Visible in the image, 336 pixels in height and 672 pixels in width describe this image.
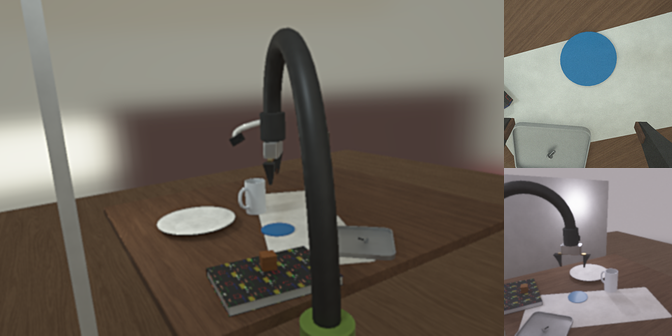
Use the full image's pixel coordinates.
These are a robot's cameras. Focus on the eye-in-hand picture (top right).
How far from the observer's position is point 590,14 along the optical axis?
23.2cm

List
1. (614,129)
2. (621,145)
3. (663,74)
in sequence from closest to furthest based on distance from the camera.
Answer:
1. (663,74)
2. (614,129)
3. (621,145)

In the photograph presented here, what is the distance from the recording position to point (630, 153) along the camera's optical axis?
385 mm

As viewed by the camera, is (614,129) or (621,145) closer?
(614,129)

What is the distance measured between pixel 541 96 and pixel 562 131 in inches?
3.83

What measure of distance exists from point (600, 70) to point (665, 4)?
13.6 centimetres

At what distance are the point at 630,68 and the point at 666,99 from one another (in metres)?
0.104

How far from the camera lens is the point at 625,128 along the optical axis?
34.4cm

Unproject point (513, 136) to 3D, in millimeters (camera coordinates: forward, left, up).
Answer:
(325, 160, -113)

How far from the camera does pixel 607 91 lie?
29.7cm

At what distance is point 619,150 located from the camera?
378 millimetres

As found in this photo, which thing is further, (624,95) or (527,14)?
(624,95)

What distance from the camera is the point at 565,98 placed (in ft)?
0.977

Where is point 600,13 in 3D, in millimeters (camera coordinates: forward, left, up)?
(233, -19, 105)

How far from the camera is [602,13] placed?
23.3 cm

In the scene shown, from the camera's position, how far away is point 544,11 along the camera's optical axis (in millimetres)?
226

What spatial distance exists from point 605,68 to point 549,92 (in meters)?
0.113
